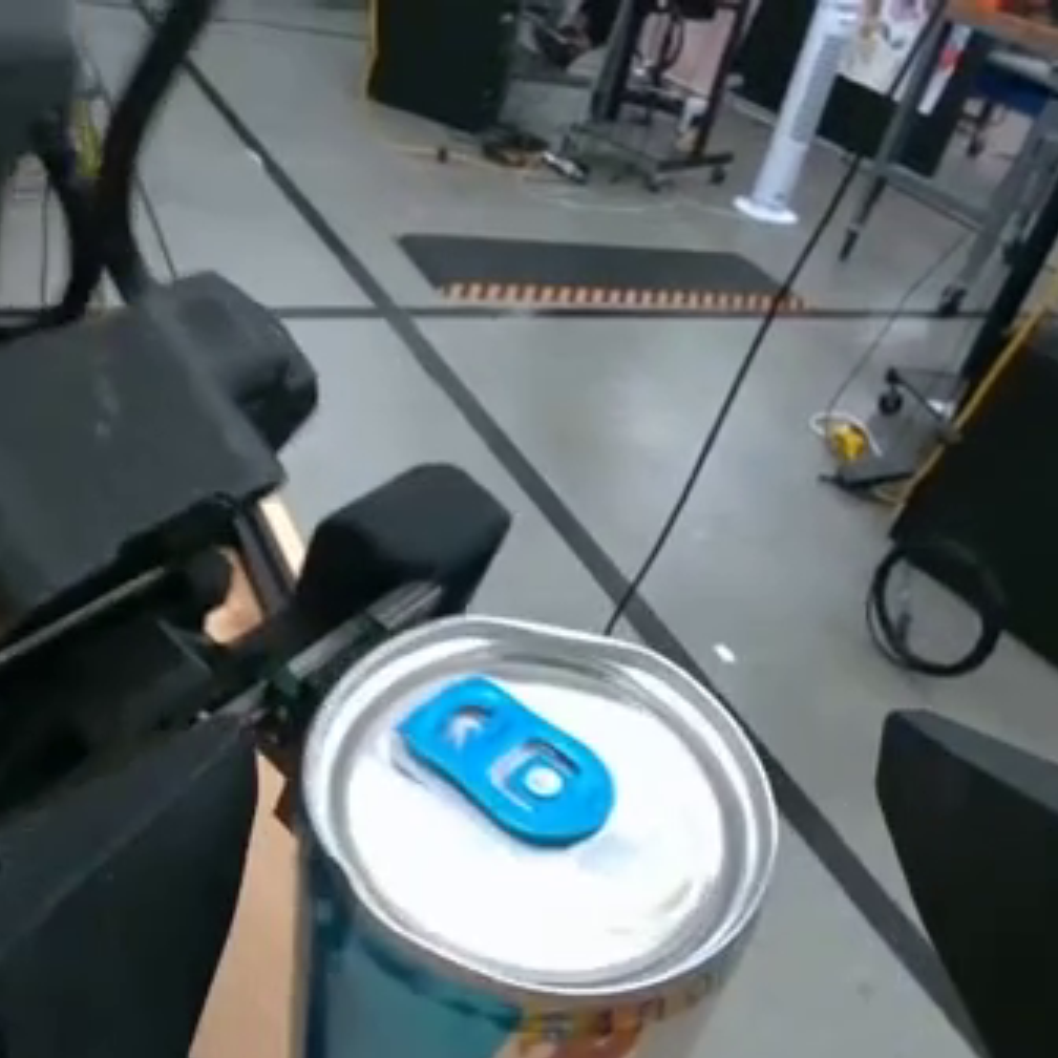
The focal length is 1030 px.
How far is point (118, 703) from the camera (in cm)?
17.3
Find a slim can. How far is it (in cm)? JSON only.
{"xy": [536, 791], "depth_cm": 10.8}
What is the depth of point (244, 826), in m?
0.105
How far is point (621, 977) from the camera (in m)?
0.097
